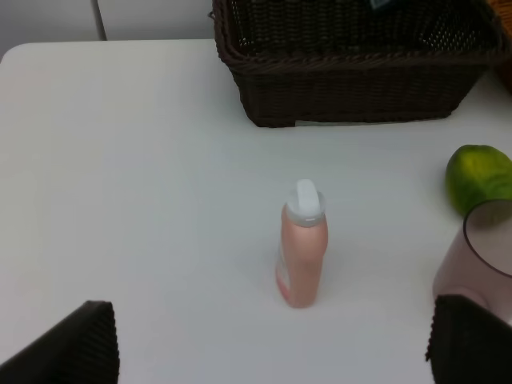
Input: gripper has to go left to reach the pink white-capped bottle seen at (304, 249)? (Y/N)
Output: N.
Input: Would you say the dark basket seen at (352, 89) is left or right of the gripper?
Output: I'd say right.
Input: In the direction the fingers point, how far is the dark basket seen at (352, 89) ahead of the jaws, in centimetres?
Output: It's 38.7 cm.
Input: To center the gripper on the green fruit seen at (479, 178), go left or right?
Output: Right, I think.
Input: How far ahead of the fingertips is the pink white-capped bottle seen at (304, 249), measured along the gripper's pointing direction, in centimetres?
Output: 19.6 cm in the pointing direction.
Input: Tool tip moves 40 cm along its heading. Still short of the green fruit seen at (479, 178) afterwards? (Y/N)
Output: N.
